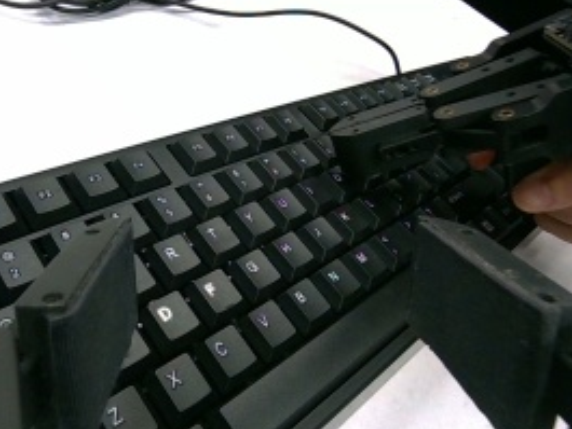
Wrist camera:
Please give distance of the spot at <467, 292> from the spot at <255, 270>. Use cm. 9.5 centimetres.
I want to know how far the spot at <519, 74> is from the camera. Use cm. 20.5 centimetres.
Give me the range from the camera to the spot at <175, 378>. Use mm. 136 millimetres.
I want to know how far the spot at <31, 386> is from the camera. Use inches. 2.4 inches.
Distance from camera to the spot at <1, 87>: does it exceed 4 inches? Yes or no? Yes.
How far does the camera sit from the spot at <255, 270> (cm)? 17.1 centimetres.
